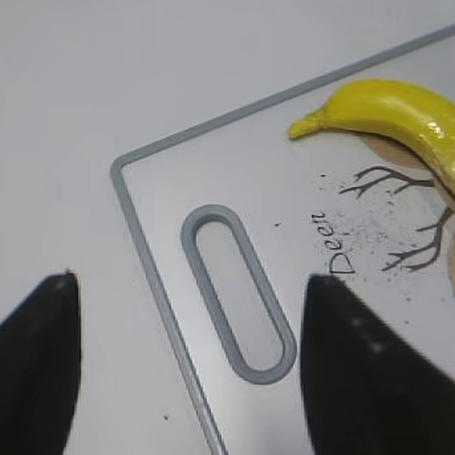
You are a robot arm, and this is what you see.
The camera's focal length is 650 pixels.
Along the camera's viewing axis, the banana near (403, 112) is 40 centimeters out.
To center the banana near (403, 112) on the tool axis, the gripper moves 13 centimeters right and 4 centimeters down.
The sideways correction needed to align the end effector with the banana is 13 centimeters right.
